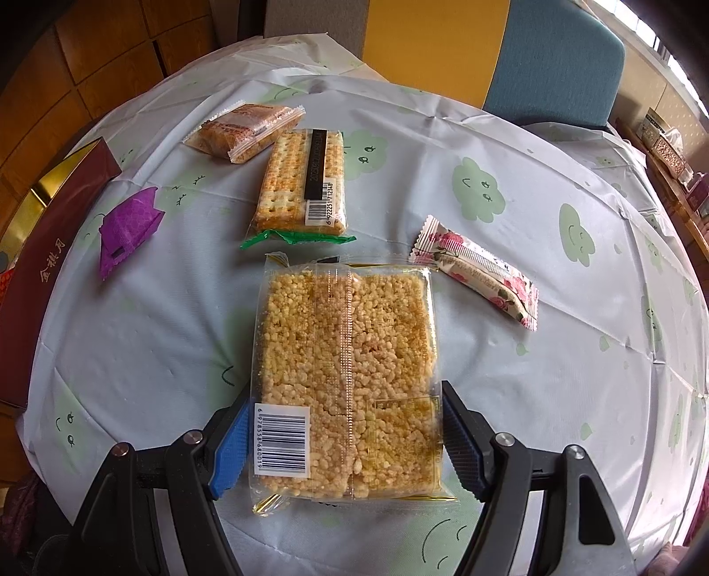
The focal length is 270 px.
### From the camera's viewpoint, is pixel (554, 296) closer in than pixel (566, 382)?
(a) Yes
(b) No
b

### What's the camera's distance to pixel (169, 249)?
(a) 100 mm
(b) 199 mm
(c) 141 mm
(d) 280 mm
c

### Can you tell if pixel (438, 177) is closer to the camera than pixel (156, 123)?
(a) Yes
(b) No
a

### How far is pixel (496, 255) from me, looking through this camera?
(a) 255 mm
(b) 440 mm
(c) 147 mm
c

